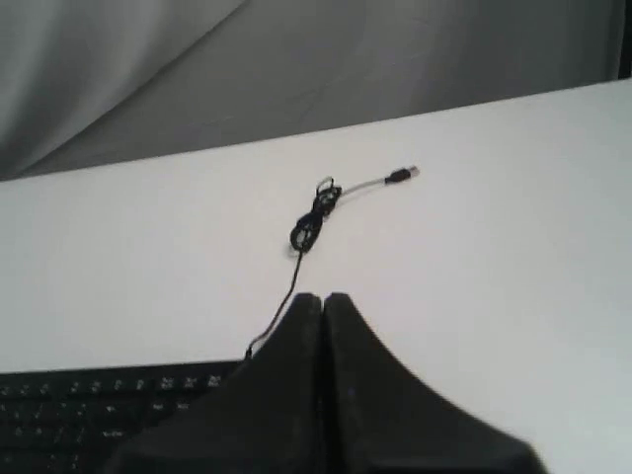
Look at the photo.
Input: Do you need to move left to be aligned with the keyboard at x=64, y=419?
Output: yep
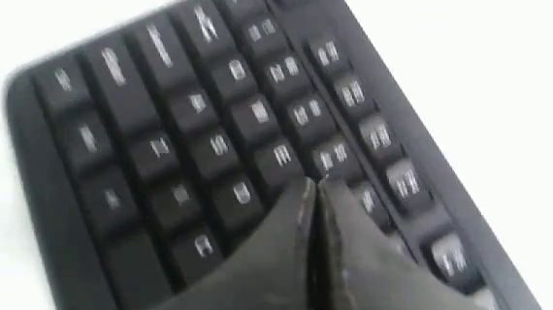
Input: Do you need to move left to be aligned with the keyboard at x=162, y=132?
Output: yep
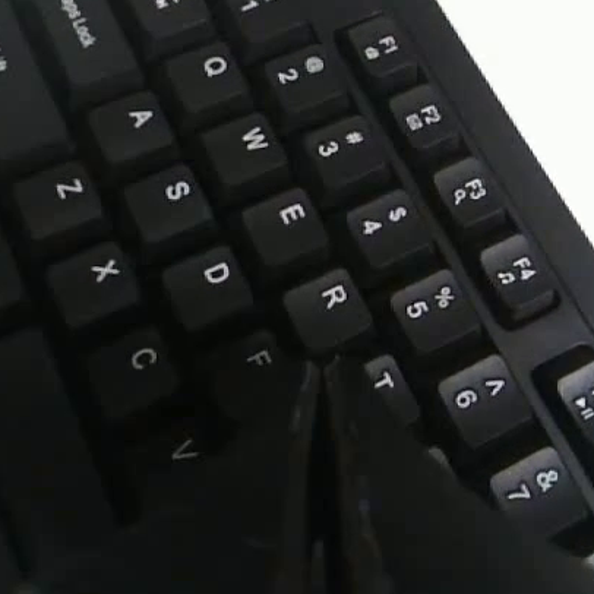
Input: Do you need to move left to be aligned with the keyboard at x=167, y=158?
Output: yep
